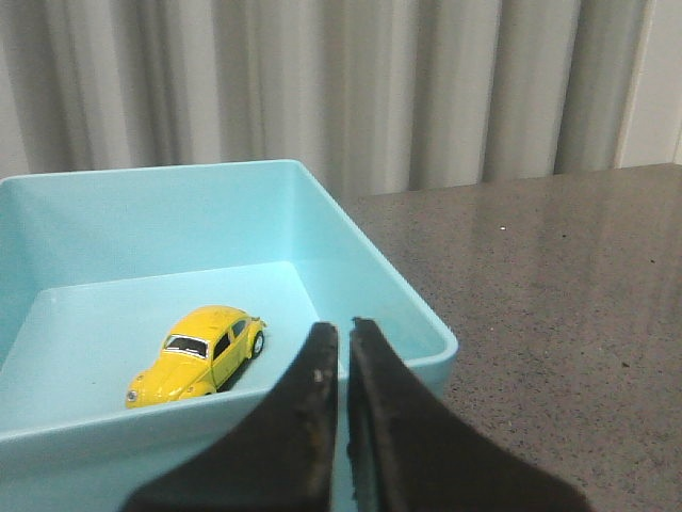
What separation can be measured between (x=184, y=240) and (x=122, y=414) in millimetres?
306

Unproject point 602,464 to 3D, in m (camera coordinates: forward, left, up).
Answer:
(0.294, -0.144, -0.127)

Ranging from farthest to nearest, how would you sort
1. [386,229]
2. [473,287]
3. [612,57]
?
[612,57] → [386,229] → [473,287]

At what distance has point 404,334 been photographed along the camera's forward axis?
0.258 metres

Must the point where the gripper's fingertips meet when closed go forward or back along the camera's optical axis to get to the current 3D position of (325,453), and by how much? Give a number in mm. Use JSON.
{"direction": "back", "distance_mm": 54}

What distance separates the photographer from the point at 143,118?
0.614 meters

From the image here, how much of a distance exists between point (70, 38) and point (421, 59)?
422 mm

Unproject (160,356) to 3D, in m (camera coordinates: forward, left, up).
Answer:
(0.314, 0.108, -0.073)

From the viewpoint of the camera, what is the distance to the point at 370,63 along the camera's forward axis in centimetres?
69.3

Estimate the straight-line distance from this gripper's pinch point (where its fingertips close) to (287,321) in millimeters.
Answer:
298

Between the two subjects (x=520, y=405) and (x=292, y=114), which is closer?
(x=520, y=405)

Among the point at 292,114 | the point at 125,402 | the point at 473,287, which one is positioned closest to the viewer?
the point at 125,402

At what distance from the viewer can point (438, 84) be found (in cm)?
73.9

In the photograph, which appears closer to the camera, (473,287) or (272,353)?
(272,353)

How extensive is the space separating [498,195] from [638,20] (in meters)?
0.322

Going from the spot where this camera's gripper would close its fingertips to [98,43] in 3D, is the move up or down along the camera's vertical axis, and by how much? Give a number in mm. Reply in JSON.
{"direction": "up", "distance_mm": 239}

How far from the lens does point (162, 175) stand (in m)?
0.439

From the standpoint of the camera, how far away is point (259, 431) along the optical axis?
6.7cm

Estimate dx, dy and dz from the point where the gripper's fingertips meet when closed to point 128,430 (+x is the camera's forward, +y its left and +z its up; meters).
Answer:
(0.056, 0.069, -0.030)

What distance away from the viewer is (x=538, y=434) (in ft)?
1.026

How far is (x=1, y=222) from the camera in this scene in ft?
1.271

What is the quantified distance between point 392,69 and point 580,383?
456 mm

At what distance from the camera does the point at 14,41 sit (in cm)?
55.2

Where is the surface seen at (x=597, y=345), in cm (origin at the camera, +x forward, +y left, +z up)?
(40.9, -19.7, -8.5)

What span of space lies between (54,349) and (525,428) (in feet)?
1.039

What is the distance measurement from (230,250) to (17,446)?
1.057 feet

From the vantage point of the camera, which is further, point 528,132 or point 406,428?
point 528,132
